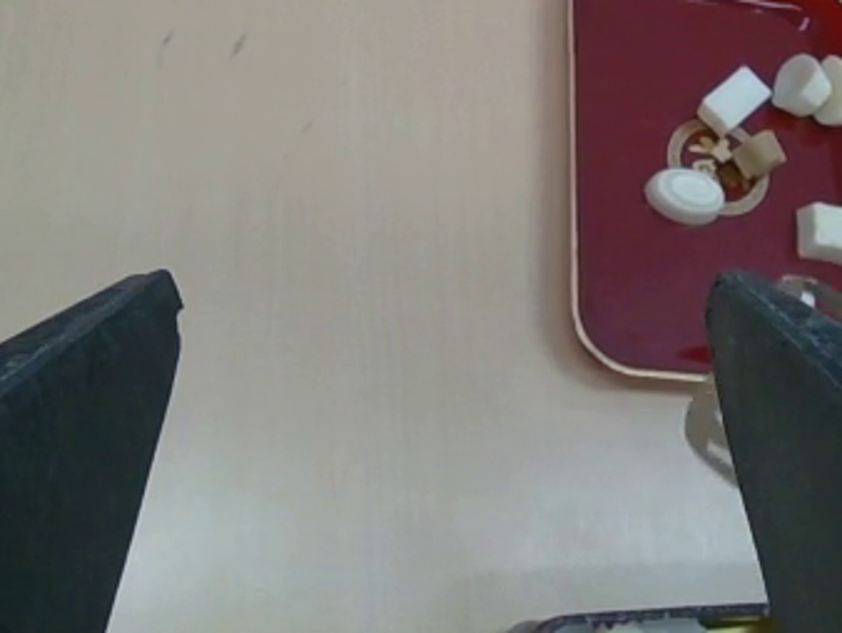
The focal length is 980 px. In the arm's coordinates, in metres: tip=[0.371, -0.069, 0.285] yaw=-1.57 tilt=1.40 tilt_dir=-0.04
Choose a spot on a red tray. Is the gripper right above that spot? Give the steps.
Red tray: at (663, 23)
Spot straight below the gripper: (318, 553)
Gap right in the image ≈ 0.166 m
Gap up in the image ≈ 0.274 m
Image right, in the arm's axes = (cos(yaw), sin(yaw)) = (cos(-1.57), sin(-1.57)) = (0.001, -1.000)
Image up, in the arm's axes = (-sin(yaw), cos(yaw)) = (1.000, 0.001)
Move = gap right × image right + gap up × image up = 0.166 × (0.001, -1.000) + 0.274 × (1.000, 0.001) = (0.274, -0.166) m
Goal = tip + move = (0.371, -0.069) + (0.274, -0.166) = (0.645, -0.235) m
Distance to move = √(0.274² + (-0.166)²) = 0.320 m
Lined up (within 0.02 m)? 0.320 ≥ 0.02, so no
